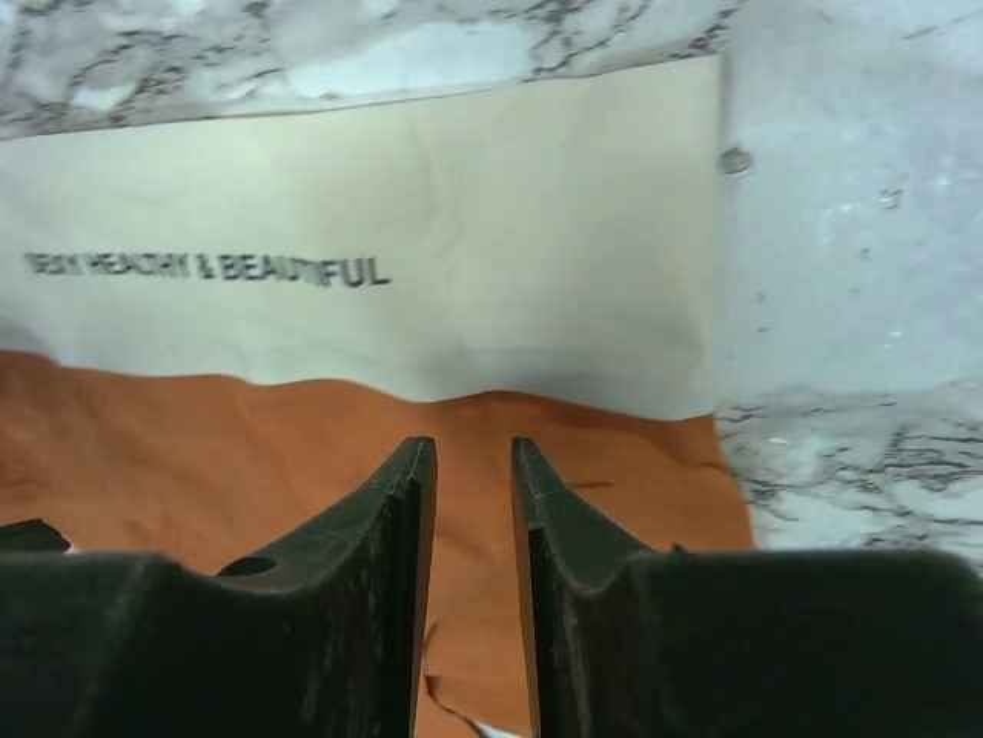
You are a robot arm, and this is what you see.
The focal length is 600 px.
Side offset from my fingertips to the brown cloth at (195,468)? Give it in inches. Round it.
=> left by 4 inches
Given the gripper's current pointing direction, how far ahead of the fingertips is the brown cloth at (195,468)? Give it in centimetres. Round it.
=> 4 centimetres
